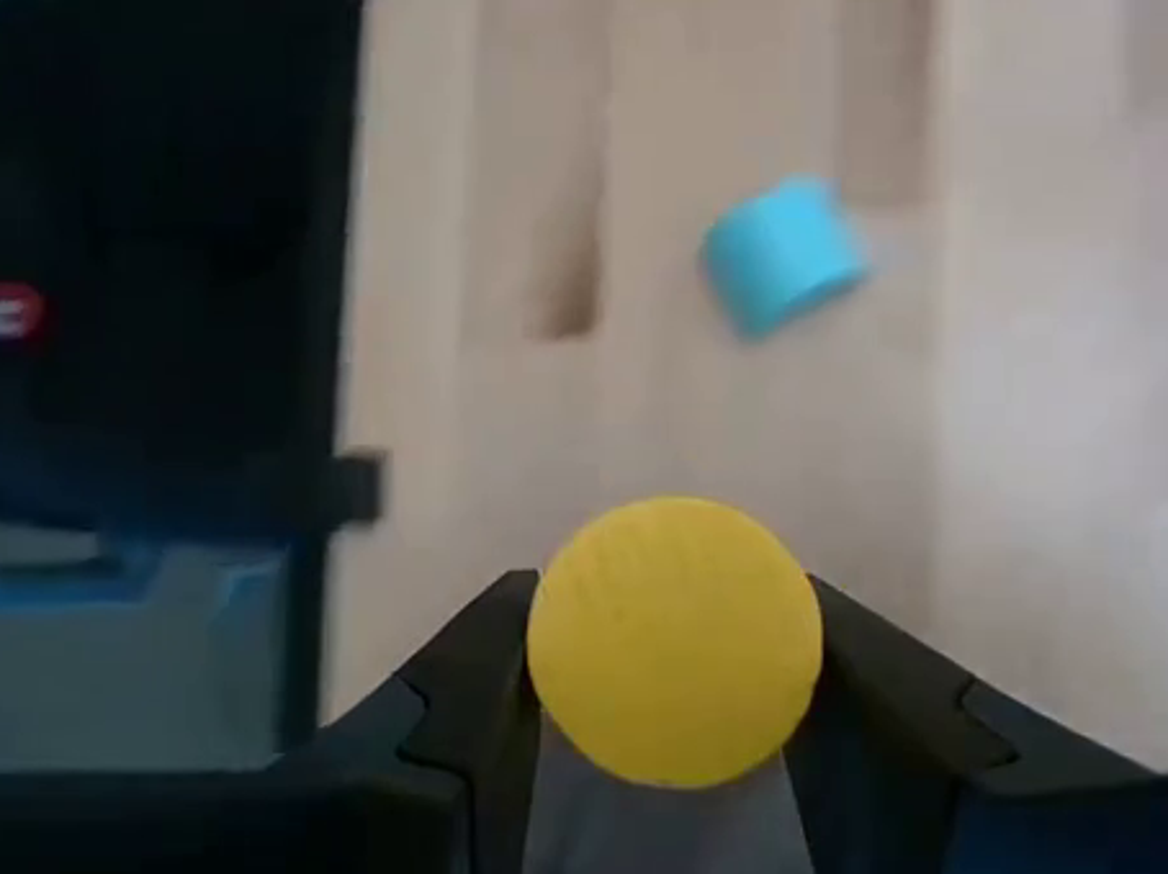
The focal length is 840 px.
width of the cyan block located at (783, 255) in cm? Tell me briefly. Around 3.9 cm, I'd say.
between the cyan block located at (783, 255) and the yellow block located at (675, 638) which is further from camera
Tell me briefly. The cyan block is deeper.
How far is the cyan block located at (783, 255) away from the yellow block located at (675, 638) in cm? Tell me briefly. approx 15.6 cm
